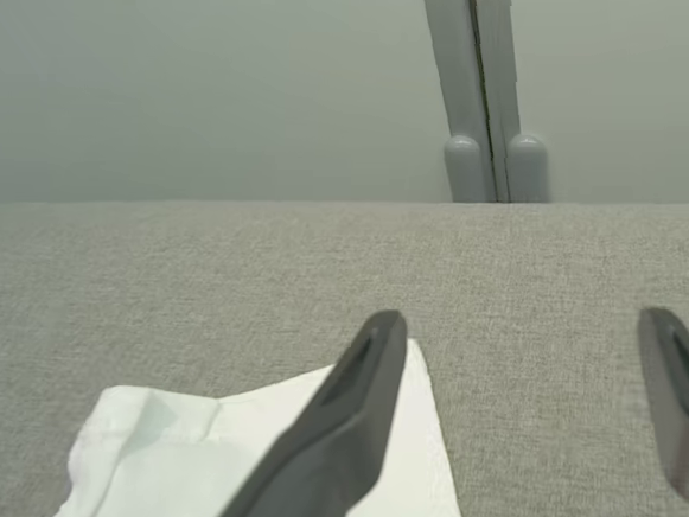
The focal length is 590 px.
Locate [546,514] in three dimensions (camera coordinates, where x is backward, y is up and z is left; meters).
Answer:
(-0.179, -0.084, -0.064)

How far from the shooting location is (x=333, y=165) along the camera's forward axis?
668mm

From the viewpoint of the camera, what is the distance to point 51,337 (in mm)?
310

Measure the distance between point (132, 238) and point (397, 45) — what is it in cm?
30.3

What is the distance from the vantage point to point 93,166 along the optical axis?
0.788 m

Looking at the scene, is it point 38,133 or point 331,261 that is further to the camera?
point 38,133

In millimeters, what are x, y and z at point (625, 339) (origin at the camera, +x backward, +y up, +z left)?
(-221, -33, -114)

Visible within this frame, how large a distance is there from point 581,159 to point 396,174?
0.201 metres

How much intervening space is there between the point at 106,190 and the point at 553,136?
54.9 cm

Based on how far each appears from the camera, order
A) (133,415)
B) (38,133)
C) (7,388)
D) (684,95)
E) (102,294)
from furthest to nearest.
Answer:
(38,133)
(684,95)
(102,294)
(7,388)
(133,415)

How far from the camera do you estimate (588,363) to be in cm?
21.7

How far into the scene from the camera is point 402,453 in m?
0.208

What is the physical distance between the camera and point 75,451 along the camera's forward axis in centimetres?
22.3

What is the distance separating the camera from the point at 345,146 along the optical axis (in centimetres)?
64.4

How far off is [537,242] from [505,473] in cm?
12.8

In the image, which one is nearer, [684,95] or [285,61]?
[684,95]

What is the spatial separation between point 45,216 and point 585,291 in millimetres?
327

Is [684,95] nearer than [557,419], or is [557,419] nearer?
[557,419]

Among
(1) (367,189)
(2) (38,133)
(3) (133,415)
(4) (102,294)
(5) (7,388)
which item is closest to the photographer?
(3) (133,415)

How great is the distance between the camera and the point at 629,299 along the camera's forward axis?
0.236m

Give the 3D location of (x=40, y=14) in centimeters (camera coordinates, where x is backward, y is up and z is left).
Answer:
(-65.1, 23.3, 28.3)

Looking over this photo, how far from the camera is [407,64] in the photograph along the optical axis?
1.814 ft
